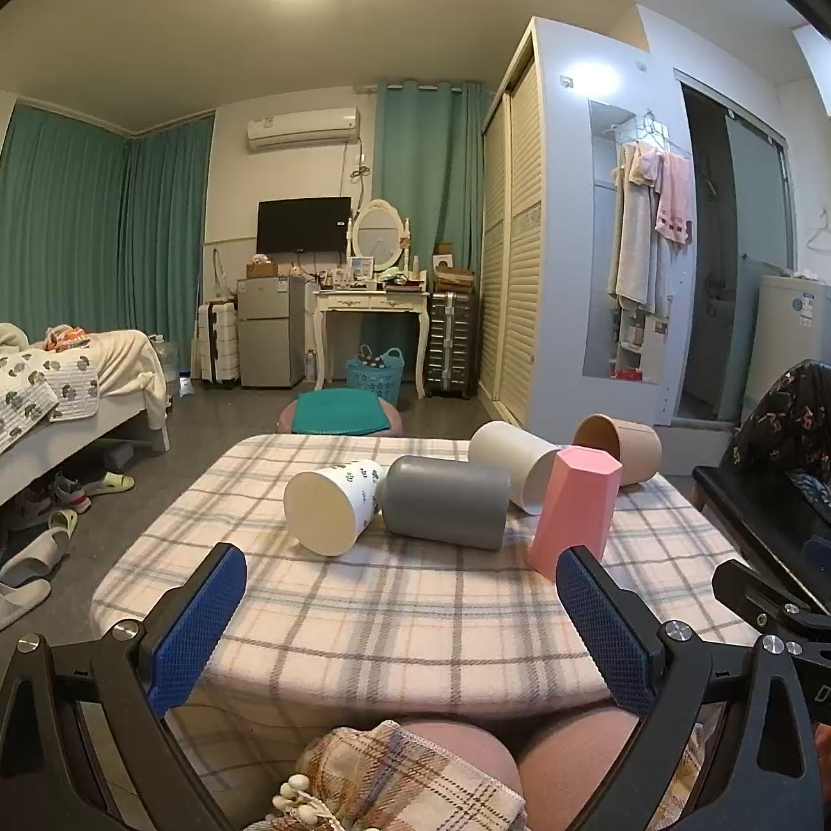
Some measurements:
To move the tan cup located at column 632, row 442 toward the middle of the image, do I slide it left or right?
left
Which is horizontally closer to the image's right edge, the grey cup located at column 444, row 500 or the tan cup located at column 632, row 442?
the tan cup
